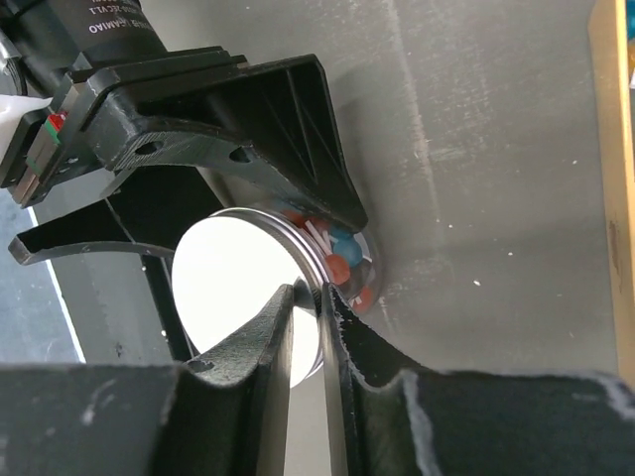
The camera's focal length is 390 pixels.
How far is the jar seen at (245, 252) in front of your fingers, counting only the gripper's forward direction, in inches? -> around 0.6 in
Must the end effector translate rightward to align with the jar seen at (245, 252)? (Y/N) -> N
